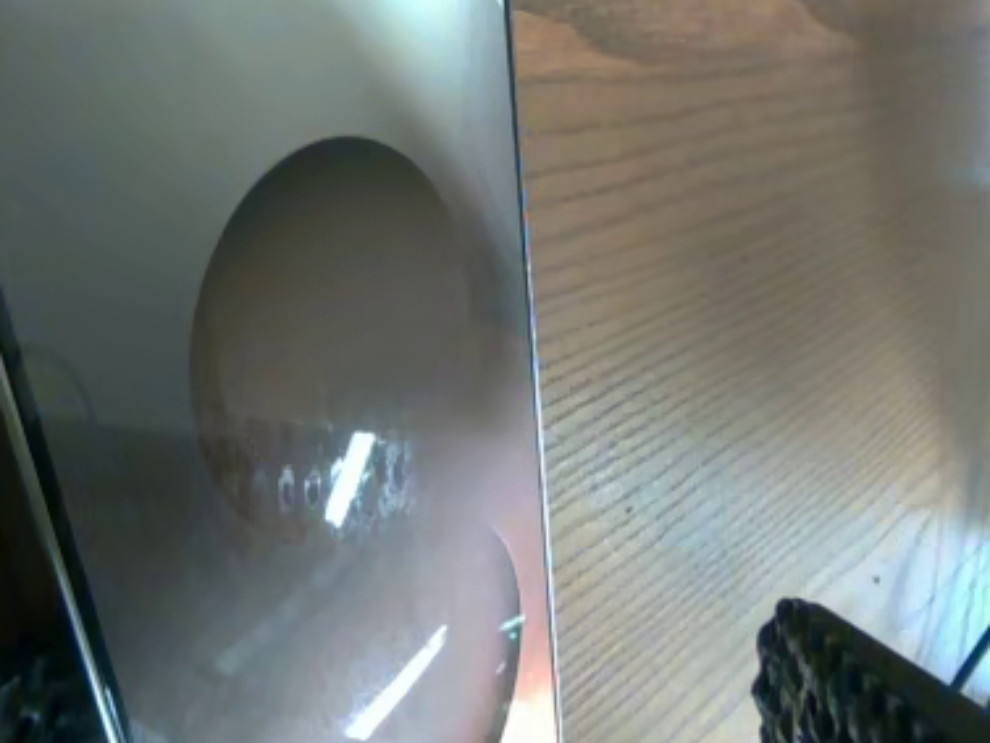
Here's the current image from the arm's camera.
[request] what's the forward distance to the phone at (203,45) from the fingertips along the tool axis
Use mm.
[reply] About 18 mm
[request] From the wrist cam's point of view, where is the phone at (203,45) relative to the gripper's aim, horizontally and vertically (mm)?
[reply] Left: 23 mm, then up: 62 mm
